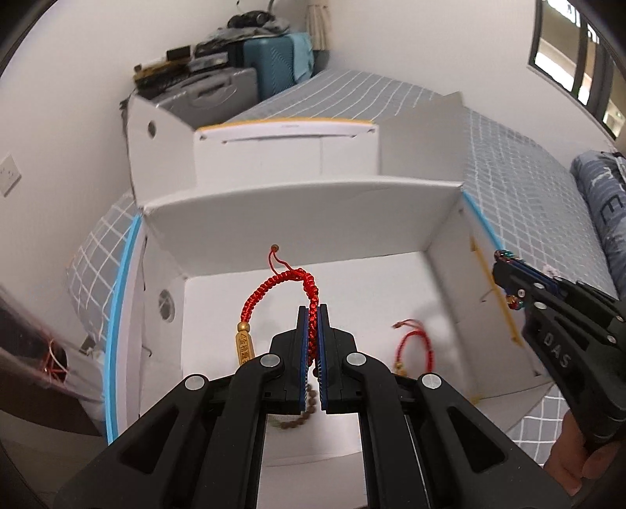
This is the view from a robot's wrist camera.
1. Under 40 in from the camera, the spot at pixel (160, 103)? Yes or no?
yes
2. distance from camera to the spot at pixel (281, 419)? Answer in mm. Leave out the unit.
189
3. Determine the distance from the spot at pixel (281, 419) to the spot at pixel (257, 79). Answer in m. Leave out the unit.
0.977
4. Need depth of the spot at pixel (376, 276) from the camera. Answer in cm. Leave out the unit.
28.8
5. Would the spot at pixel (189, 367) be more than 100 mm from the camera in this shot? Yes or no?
yes
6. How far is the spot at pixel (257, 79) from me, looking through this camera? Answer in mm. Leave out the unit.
702
